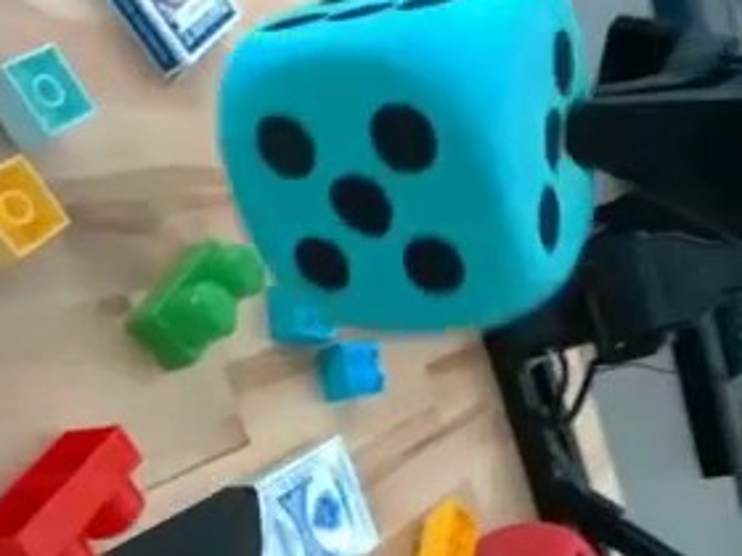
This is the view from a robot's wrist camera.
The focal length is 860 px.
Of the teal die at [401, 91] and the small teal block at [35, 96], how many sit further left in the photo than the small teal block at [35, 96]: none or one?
none

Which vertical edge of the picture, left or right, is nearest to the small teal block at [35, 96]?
left

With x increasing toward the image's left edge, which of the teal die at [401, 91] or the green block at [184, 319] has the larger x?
the green block

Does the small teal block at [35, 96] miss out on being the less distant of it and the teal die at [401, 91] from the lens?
yes

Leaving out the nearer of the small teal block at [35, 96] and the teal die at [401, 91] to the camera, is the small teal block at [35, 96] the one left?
yes

